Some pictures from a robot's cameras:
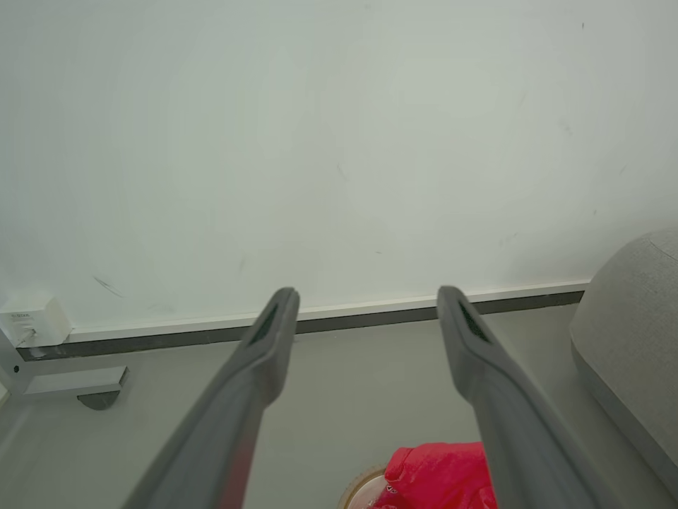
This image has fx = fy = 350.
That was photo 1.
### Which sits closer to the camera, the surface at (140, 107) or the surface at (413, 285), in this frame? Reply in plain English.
The surface at (140, 107) is in front.

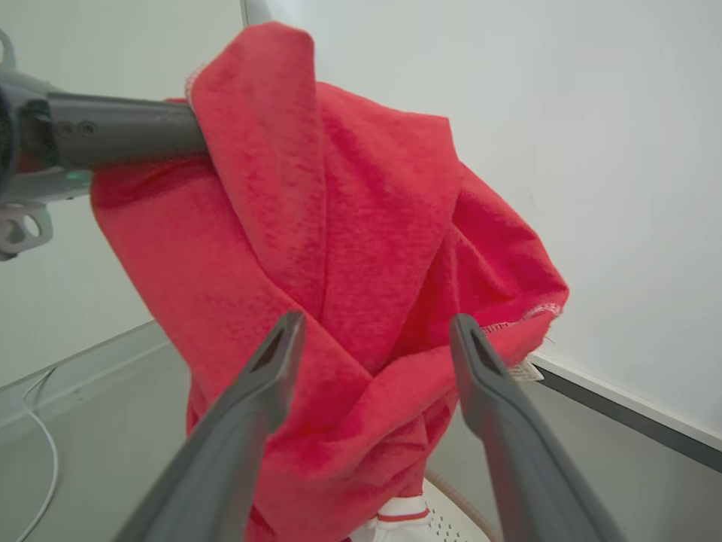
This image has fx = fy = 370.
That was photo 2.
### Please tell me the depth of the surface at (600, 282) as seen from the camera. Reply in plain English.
Somewhere near 58.8 cm.

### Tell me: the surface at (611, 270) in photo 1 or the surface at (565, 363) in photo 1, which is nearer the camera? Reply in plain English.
The surface at (611, 270) in photo 1 is closest.

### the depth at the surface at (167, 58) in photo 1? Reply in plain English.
It's about 53.2 cm away.

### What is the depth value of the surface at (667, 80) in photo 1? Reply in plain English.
Close to 60.6 cm.

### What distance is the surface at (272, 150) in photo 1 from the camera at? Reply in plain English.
61.2 cm from the camera.

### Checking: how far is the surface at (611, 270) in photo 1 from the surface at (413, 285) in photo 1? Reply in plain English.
~37.8 cm

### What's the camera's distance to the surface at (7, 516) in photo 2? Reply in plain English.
45.4 cm from the camera.

